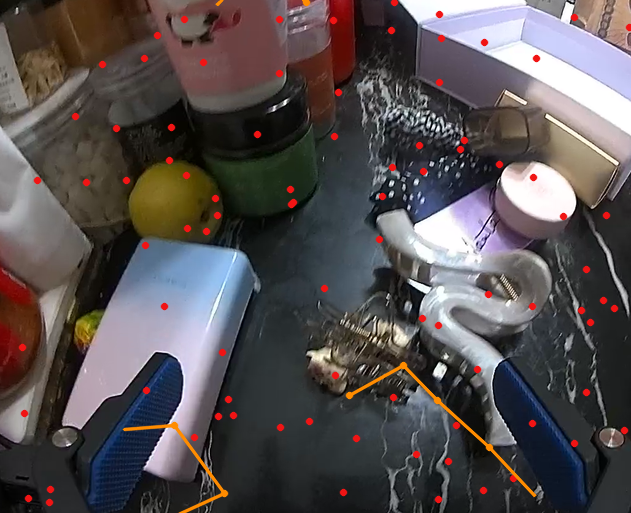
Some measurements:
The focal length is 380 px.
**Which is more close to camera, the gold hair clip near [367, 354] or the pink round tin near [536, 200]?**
The gold hair clip

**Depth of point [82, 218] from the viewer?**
219 mm

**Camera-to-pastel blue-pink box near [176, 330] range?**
166 mm

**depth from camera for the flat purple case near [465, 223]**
207 mm

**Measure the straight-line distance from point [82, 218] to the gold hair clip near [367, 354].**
201 mm

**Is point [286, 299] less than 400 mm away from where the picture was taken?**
Yes

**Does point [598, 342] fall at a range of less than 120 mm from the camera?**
No

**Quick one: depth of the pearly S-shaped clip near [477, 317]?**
155 mm

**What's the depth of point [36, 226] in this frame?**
163 mm

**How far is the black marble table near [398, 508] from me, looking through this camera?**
139 mm

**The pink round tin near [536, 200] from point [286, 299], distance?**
153 mm

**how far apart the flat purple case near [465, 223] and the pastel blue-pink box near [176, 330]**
167 mm

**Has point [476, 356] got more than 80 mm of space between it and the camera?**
Yes

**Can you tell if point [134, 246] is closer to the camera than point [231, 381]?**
No

